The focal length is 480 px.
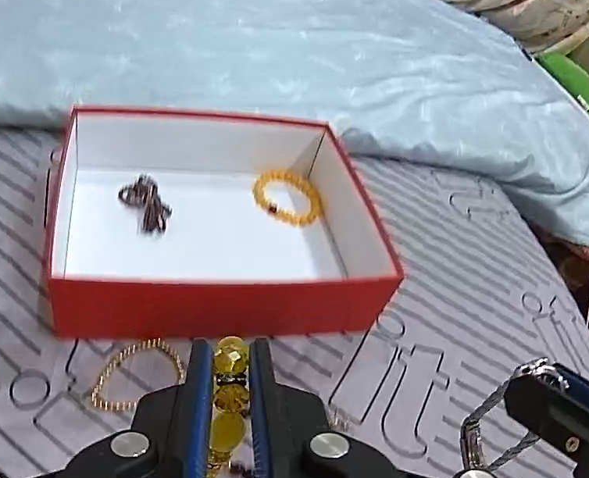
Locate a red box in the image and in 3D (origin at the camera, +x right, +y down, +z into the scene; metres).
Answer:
(222, 306), at (-0.044, 0.041, 0.290)

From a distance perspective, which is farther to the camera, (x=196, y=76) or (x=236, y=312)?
(x=196, y=76)

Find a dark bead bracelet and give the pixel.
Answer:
(145, 206)

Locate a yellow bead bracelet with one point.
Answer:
(230,408)

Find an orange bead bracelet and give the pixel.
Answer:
(290,197)

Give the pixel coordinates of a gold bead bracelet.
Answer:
(128, 376)

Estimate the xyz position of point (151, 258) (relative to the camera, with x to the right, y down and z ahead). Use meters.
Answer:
(-0.107, 0.015, 0.350)

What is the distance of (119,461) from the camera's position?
71 mm

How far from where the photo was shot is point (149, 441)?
0.077 meters

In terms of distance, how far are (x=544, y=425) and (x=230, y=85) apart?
0.447 metres

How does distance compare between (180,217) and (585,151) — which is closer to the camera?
(180,217)

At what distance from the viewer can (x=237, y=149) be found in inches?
16.84

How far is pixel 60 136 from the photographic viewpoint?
41.3 cm

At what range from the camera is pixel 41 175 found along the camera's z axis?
37.2 centimetres

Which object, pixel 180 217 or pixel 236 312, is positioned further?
pixel 180 217

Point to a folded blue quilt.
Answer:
(230, 33)

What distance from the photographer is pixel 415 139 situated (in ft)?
1.773

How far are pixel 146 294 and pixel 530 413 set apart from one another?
0.680 feet

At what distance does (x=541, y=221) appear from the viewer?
0.639 meters

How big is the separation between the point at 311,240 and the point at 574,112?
833 mm

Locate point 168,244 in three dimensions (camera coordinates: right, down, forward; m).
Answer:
(-0.098, 0.005, 0.365)

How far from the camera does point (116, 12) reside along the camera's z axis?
21.81 inches

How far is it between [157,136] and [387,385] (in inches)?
10.84
